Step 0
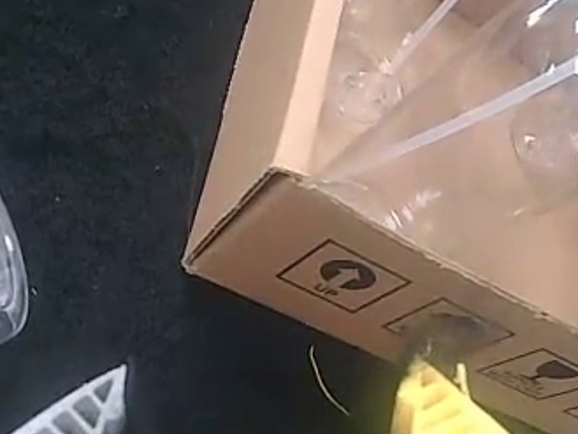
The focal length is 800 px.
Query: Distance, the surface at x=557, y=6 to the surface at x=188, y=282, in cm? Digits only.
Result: 10.4
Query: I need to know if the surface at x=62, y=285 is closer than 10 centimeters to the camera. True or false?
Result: false
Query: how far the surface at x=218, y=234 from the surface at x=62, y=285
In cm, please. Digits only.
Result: 3.9
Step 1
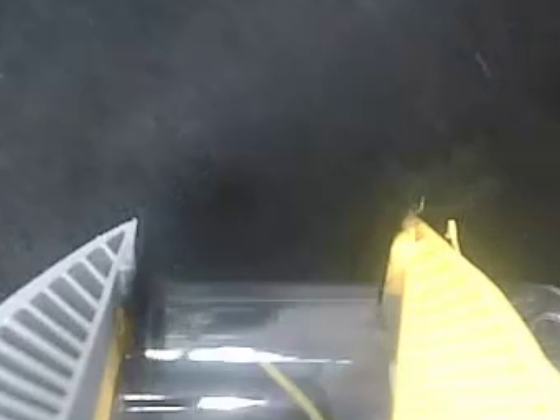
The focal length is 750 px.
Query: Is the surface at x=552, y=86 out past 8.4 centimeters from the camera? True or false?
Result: true
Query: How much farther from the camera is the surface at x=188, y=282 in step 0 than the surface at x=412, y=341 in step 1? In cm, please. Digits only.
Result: 10.0
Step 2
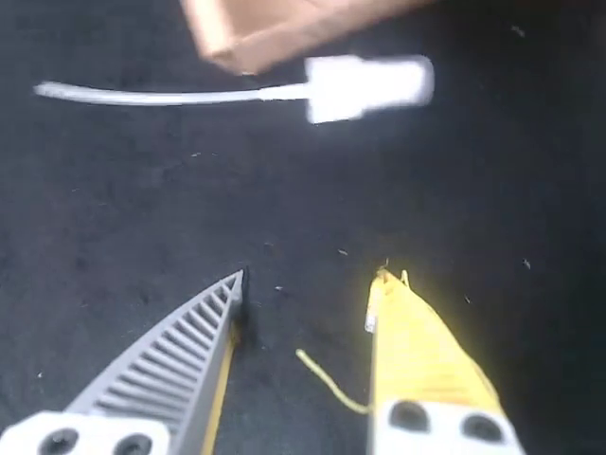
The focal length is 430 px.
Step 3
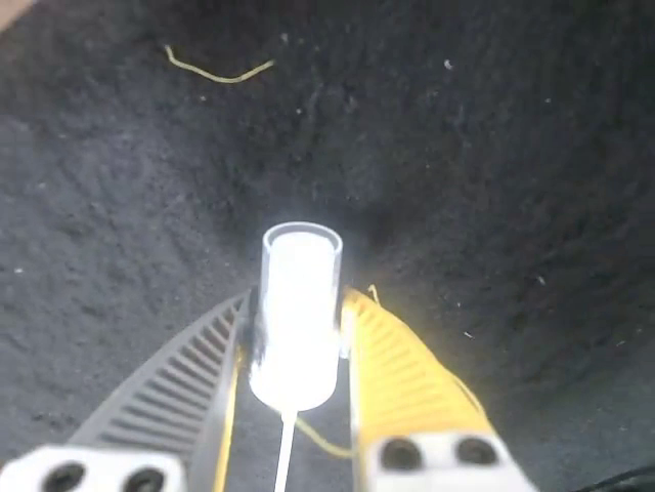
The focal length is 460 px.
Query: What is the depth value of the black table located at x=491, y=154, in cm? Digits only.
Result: 11.6
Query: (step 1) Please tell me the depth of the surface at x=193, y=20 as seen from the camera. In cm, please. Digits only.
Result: 13.1
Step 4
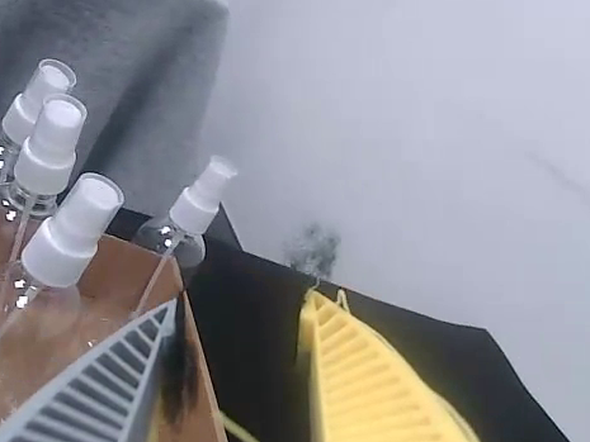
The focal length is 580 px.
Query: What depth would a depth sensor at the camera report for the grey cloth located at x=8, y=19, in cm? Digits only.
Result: 42.1
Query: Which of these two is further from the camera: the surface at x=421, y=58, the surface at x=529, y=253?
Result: surface at x=421, y=58
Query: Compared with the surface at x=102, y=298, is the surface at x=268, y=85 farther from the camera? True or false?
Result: true
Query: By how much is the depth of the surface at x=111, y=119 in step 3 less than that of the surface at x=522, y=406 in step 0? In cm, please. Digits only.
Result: 11.9
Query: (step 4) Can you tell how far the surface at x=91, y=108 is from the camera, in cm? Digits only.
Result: 49.9
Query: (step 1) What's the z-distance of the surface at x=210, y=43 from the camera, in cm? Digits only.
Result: 13.3
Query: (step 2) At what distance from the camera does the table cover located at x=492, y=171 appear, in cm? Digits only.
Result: 17.6
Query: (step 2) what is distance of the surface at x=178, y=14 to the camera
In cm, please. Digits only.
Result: 17.5
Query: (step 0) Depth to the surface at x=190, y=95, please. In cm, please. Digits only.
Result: 23.2
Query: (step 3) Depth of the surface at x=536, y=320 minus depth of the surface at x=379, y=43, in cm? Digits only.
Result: 4.7
